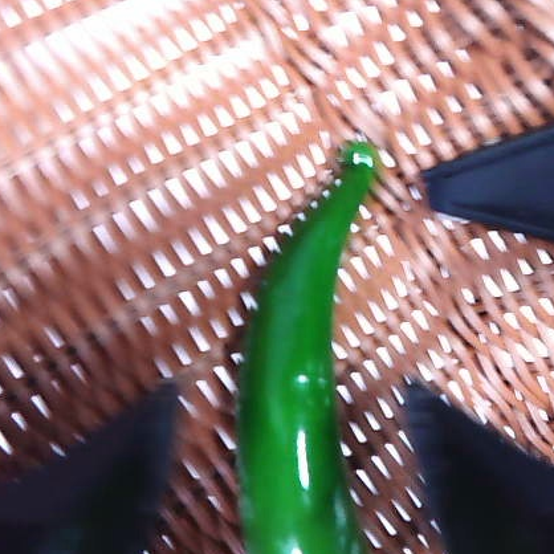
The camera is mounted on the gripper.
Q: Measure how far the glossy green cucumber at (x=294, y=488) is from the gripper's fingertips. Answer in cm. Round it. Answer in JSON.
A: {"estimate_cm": 4}
